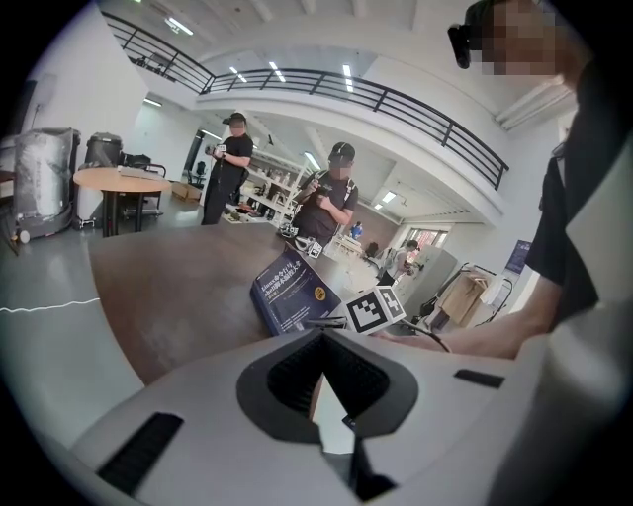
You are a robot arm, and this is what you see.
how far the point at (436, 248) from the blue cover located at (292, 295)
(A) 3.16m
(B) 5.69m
A
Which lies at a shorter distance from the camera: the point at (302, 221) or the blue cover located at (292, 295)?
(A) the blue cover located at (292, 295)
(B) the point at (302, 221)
A
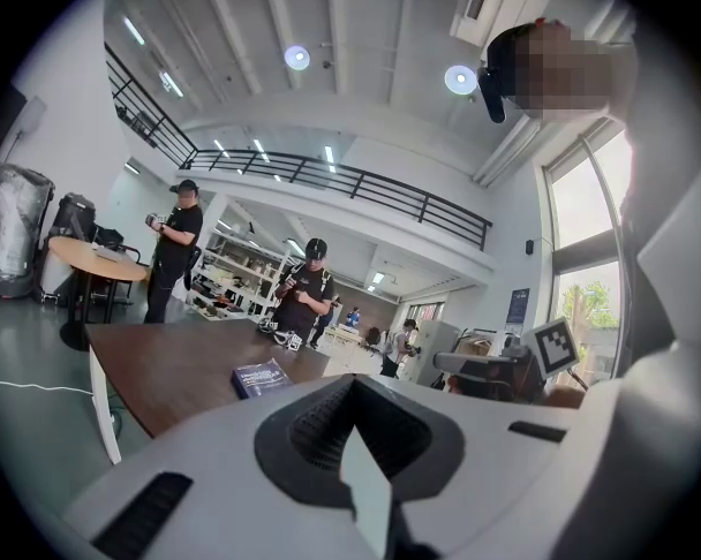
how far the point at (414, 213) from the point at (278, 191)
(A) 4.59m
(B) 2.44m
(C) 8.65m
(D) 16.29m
B
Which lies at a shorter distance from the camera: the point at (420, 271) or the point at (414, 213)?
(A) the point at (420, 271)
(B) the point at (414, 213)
B
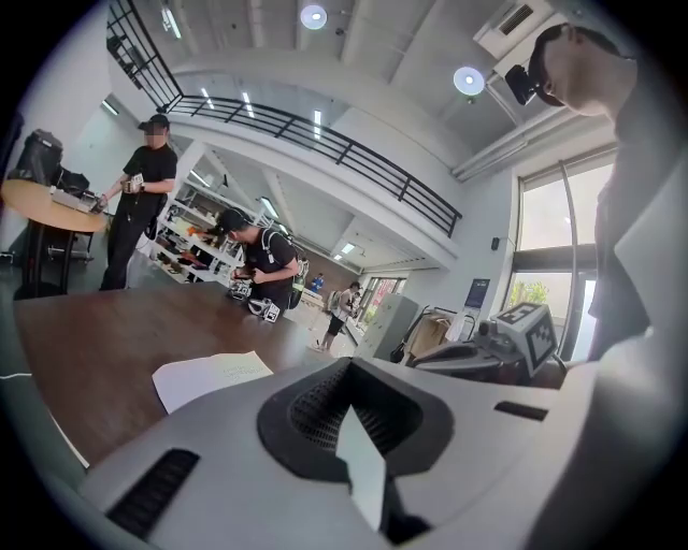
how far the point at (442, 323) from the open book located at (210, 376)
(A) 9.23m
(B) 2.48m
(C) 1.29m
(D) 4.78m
B
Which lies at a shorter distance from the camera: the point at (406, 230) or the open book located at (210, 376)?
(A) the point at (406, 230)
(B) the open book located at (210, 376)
B
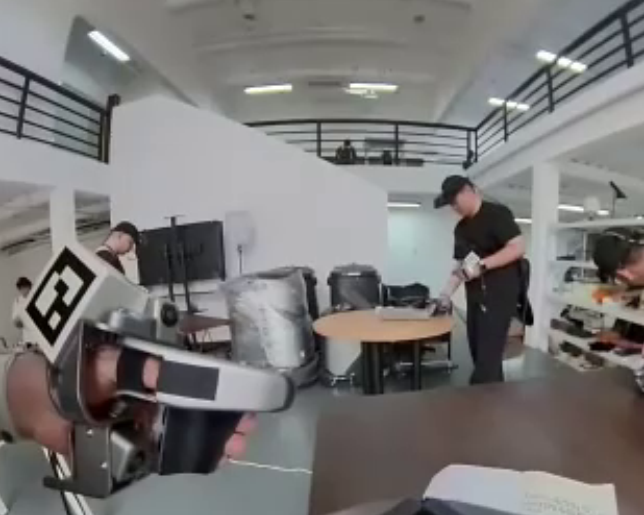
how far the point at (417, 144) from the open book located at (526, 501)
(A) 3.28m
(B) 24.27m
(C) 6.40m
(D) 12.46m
C
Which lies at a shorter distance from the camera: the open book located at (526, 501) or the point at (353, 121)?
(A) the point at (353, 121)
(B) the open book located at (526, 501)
B
